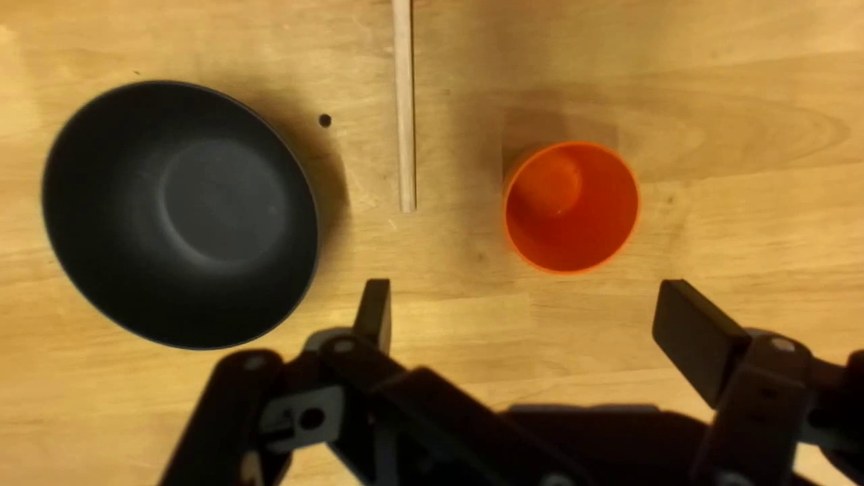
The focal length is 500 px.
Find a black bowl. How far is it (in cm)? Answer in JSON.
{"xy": [181, 217], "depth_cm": 36.7}
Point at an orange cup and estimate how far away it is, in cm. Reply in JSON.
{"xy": [574, 209], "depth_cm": 34.6}
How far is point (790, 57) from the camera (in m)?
0.324
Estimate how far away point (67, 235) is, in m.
0.329
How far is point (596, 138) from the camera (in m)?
0.343
